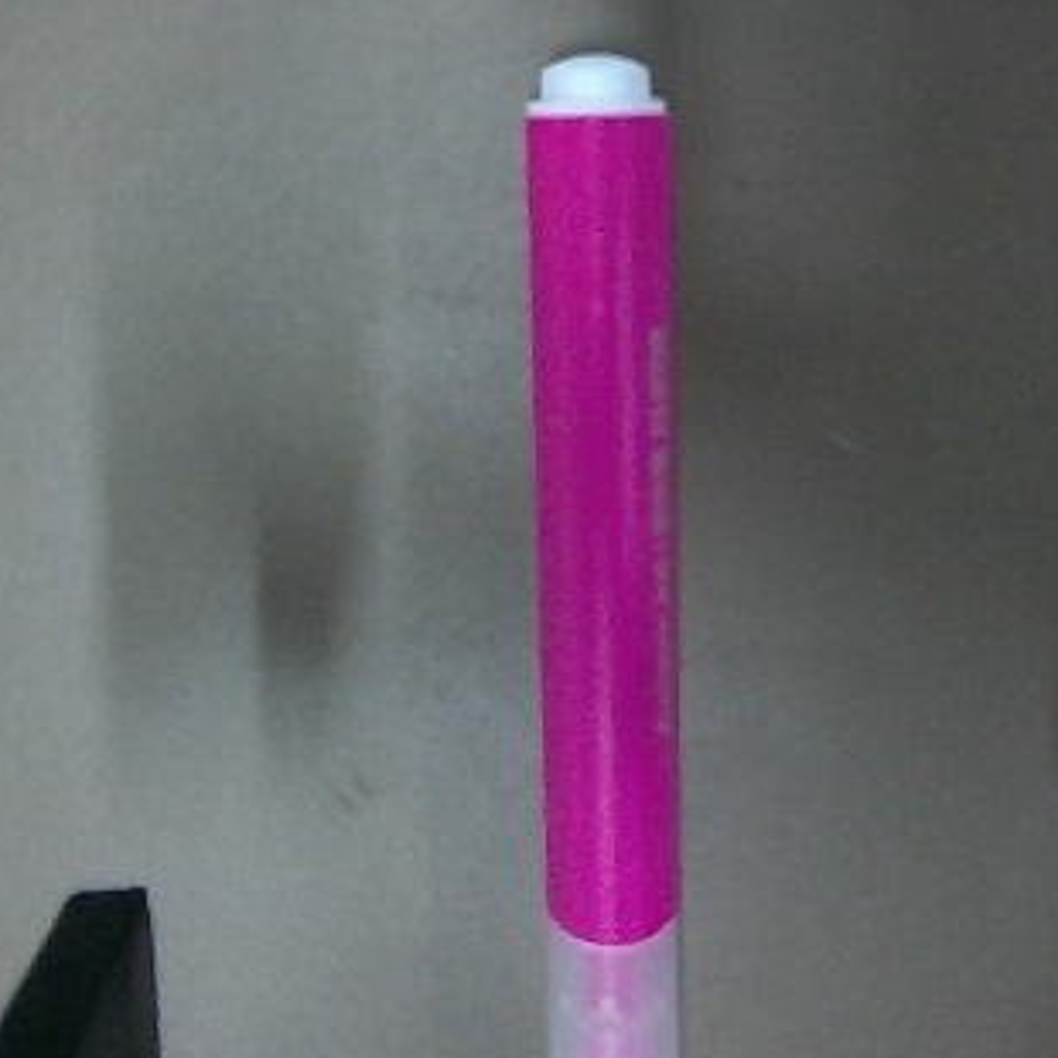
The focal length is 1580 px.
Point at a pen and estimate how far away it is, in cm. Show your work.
Location: (598, 124)
Edges: (540, 611), (673, 608)
Apparent span = √((673 − 540)² + (611 − 608)²) = 133 px
Physical span ≈ 1.5 cm
Distance = focal length × physical span ÷ apparent span = 1580 × 1.5 ÷ 133 = 17.8 cm
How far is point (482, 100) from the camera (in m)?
0.179
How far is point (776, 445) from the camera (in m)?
0.182
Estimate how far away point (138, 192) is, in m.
0.183
